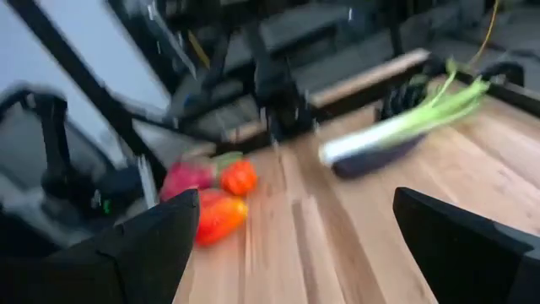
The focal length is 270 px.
If I pad the canvas so the eggplant near (x=371, y=156) ends up centred, which side needs the extra padding, right or left?
right
Suppose the image is cut down the middle and the two halves trade places. Would the celery near (x=405, y=127) then sit in the left-hand half?
yes
